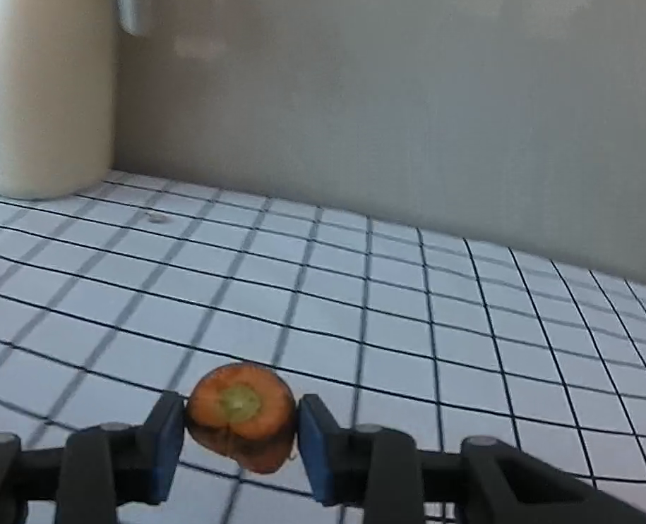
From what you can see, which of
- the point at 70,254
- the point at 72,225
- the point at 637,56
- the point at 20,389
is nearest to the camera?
the point at 20,389

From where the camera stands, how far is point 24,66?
0.354 meters

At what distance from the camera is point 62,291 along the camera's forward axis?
30.9 cm

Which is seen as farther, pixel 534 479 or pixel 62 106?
pixel 62 106

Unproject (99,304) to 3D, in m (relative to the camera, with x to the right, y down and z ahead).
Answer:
(-0.138, 0.026, 0.306)

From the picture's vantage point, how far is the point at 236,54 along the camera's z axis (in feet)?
1.500

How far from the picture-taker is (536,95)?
1.467 feet

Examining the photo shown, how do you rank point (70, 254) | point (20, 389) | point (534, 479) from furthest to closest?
point (70, 254) > point (20, 389) > point (534, 479)

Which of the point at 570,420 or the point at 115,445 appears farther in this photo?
the point at 570,420

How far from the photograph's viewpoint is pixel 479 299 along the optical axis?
404 mm

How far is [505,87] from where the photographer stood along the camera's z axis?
44.8cm

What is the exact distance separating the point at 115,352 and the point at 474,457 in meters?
0.233

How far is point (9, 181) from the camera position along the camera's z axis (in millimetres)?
392

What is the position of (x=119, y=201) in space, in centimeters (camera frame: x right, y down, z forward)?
(-17.7, -5.5, 43.7)

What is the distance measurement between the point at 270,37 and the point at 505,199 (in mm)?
269

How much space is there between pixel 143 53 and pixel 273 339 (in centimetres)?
32.3

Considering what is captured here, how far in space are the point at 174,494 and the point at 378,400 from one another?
124 mm

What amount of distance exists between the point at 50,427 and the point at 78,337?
2.80 inches

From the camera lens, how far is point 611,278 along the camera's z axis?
0.497 meters

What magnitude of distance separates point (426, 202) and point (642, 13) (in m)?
0.298

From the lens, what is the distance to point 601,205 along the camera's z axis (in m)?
0.483

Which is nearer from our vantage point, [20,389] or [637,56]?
[20,389]

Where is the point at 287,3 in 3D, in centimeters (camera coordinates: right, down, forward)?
(-2.5, -23.3, 43.3)
